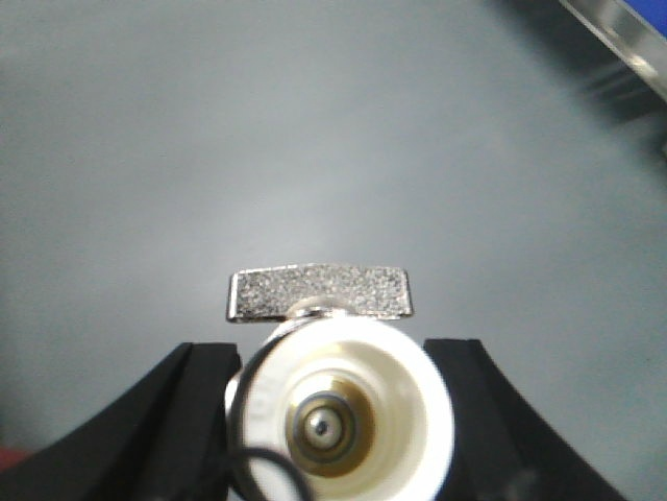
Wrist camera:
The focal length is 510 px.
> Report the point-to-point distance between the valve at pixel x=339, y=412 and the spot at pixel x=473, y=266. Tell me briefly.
I'd say 1265 mm.
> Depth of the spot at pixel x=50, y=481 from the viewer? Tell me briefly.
Estimated at 74 mm.
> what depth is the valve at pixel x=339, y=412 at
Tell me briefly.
Close to 116 mm.
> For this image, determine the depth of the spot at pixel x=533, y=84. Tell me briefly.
Maybe 1578 mm.
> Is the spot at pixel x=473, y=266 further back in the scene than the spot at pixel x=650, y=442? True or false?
true
